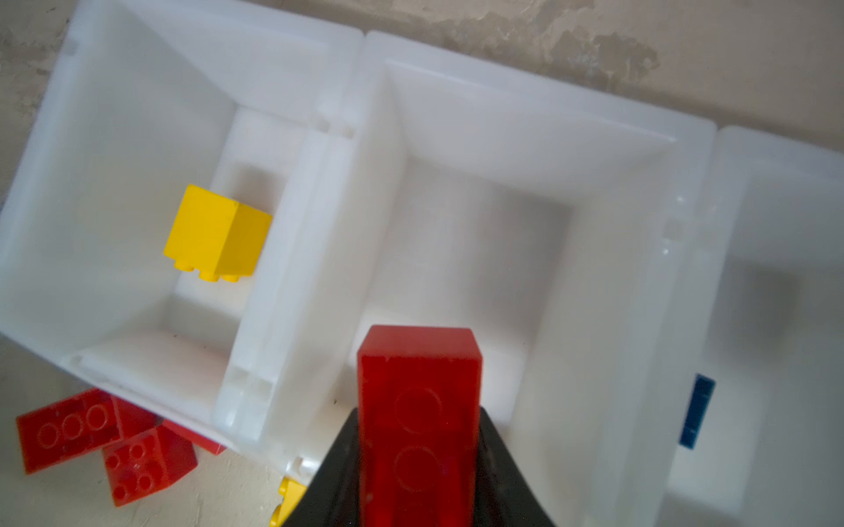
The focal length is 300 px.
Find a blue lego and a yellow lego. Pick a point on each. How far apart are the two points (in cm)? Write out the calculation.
Blue lego: pixel (696, 410), depth ≈ 13.7 cm
Yellow lego: pixel (215, 232), depth ≈ 15.8 cm
Difference in the image plane ≈ 25.1 cm
Depth difference = 15.8 - 13.7 = 2.1 cm
Total distance = √(difference in the image plane² + depth difference²) = √(25.1² + 2.1²) = 25.2 cm
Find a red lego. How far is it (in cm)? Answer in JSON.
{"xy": [418, 379], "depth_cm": 7.3}
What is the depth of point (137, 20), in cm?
13.3
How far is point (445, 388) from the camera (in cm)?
7.3
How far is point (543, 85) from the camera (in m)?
0.10
